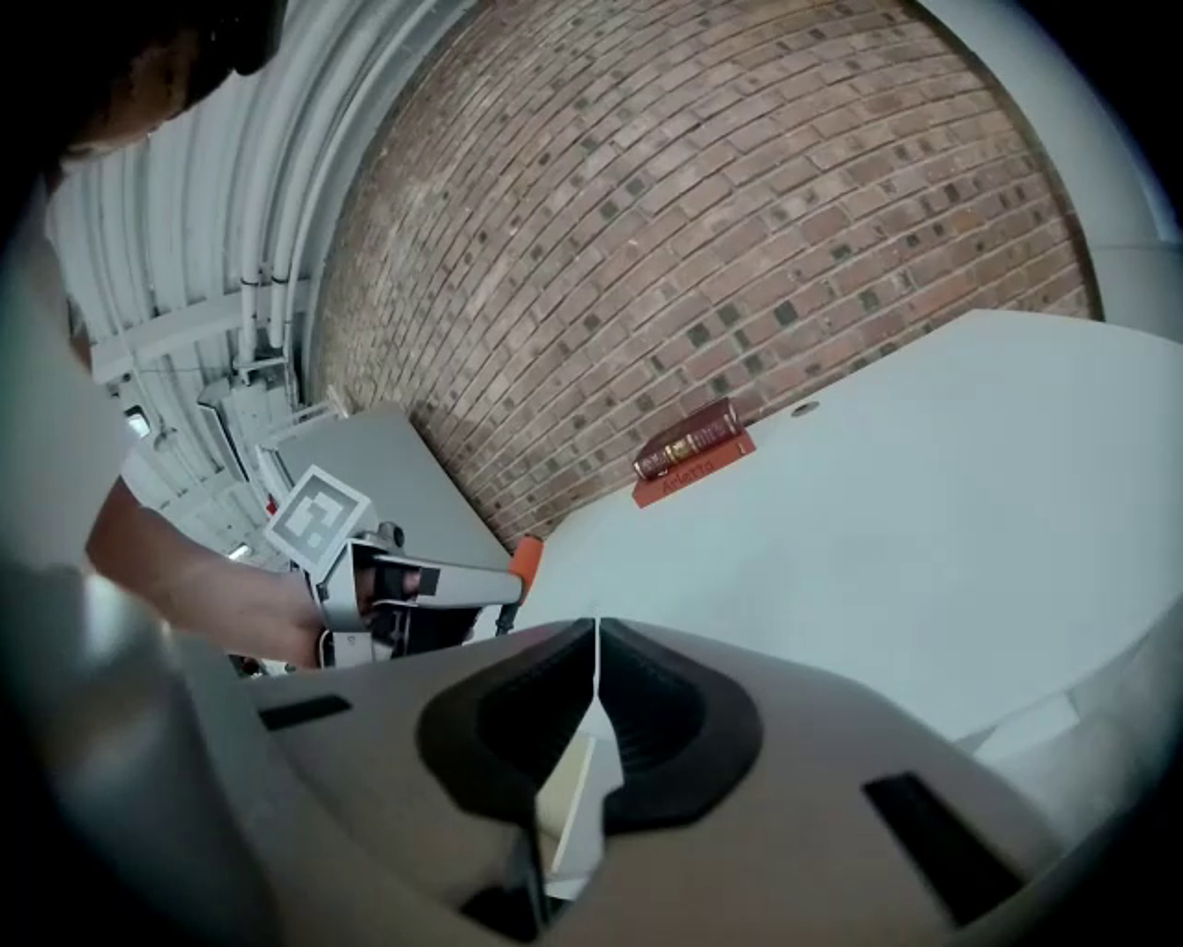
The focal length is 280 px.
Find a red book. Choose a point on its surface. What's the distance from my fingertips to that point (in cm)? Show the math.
Where the fingertips would meet: pixel (578, 612), depth ~ 10.7 cm
Red book: pixel (647, 491), depth ~ 55.4 cm
Ahead = object depth - fingertip depth = 55.4 - 10.7 = 44.7 cm
Right of the fingertips ~ 11.2 cm
Down from the fingertips ~ -3.3 cm
Straight-line distance = sqrt(ahead**2 + right**2 + down**2) = sqrt(44.7**2 + 11.2**2 + (-3.3)**2) = 46.2 cm
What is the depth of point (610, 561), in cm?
46.2
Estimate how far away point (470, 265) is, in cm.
66.3
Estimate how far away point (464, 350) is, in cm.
81.0
